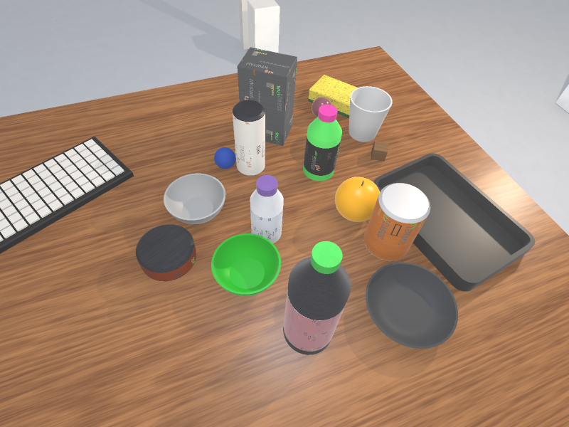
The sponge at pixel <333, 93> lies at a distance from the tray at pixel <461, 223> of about 0.375 meters.
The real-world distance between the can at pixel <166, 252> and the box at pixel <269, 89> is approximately 0.327 meters.
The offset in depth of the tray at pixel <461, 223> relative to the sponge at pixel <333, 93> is -0.160 meters.
